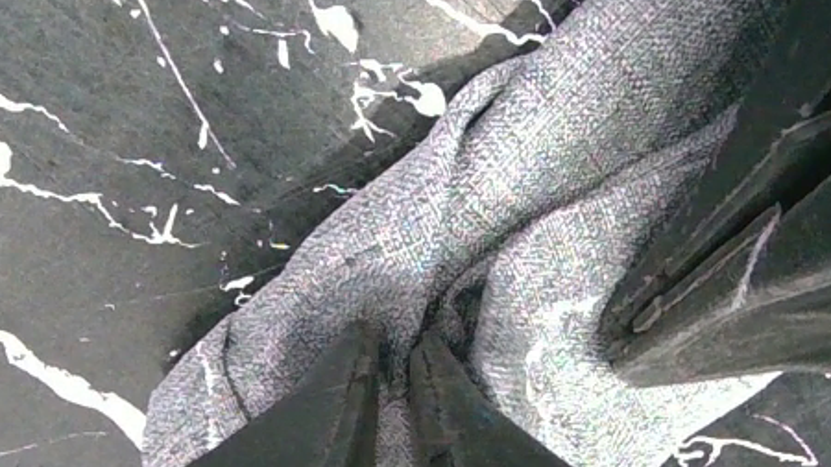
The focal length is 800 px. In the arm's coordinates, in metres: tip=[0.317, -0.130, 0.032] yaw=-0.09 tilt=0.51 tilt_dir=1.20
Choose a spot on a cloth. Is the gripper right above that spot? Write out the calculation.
Cloth: pixel (484, 242)
Going straight down, the gripper lands at: (390, 340)
Gap right in the picture ≈ 0.017 m
Gap up in the picture ≈ 0.019 m
Picture right, in the arm's axes = (cos(yaw), sin(yaw)) = (cos(-0.09), sin(-0.09)) = (0.996, -0.090)
Picture up, in the arm's axes = (-sin(yaw), cos(yaw)) = (0.090, 0.996)
Move = gap right * picture right + gap up * picture up = 0.017 * (0.996, -0.090) + 0.019 * (0.090, 0.996) = (0.019, 0.017) m
New position = tip + move = (0.317, -0.130) + (0.019, 0.017) = (0.336, -0.113) m
Distance to move = sqrt(0.019^2 + 0.017^2) = 0.025 m
Lined up (within 0.02 m)? 0.025 >= 0.02, so no
